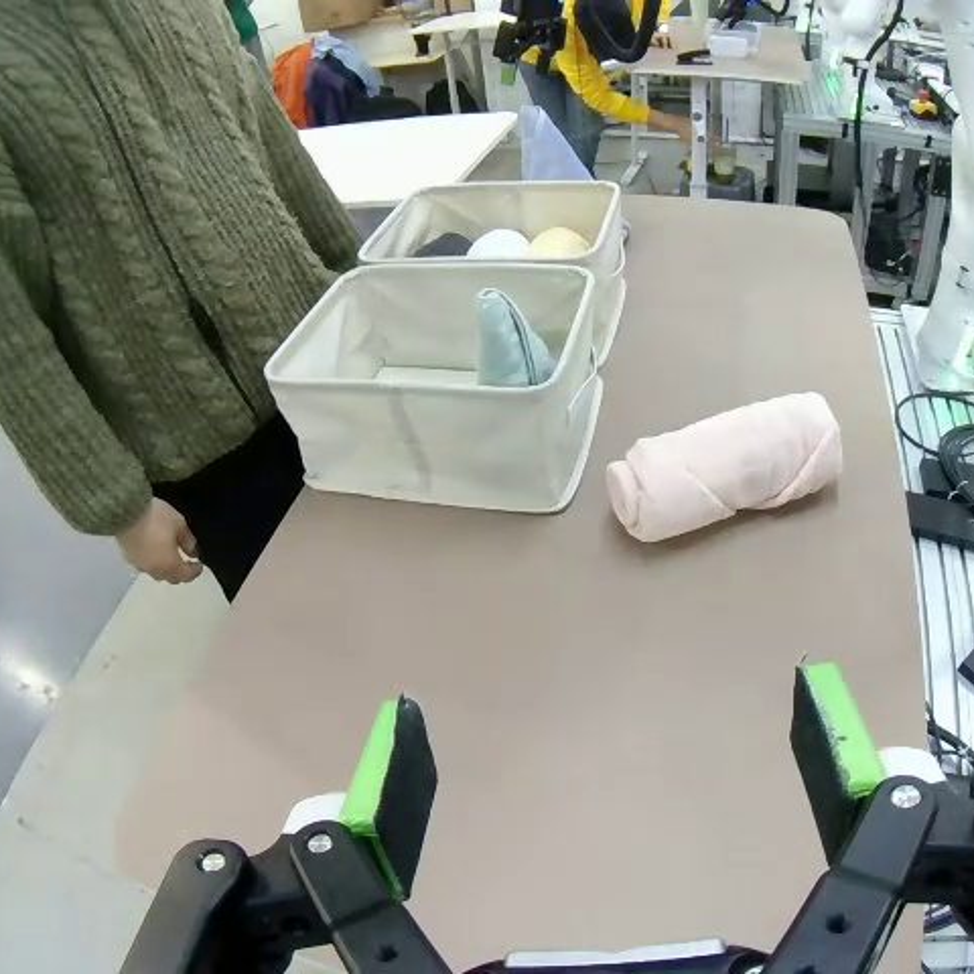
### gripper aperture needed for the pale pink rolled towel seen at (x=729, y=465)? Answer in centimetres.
around 8.4 cm

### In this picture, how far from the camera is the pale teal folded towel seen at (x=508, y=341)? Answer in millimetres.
around 585 mm

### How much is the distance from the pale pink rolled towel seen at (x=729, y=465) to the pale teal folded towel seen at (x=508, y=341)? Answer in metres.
around 0.211 m

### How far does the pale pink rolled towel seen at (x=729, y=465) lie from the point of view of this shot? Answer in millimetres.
around 603 mm

